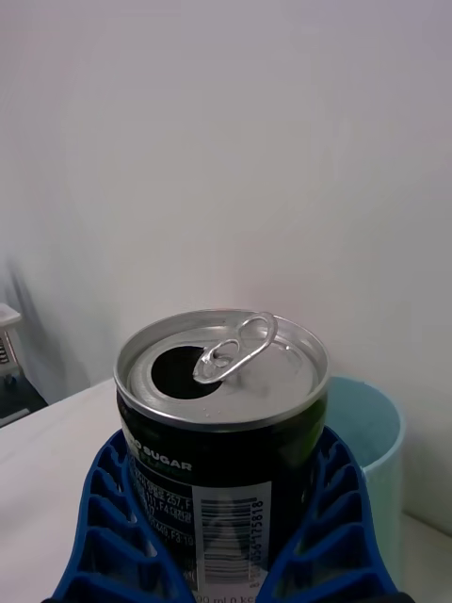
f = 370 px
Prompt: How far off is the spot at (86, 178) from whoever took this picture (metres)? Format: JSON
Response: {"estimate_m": 0.877}

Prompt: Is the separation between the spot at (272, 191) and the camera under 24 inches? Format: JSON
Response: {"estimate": true}

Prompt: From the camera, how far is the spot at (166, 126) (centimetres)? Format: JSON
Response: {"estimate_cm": 59.5}

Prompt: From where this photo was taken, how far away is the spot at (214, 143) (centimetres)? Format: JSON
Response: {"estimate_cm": 52.8}

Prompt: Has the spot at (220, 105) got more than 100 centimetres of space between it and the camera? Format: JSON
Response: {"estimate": false}

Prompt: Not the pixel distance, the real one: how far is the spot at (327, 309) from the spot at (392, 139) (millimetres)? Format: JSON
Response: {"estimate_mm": 207}

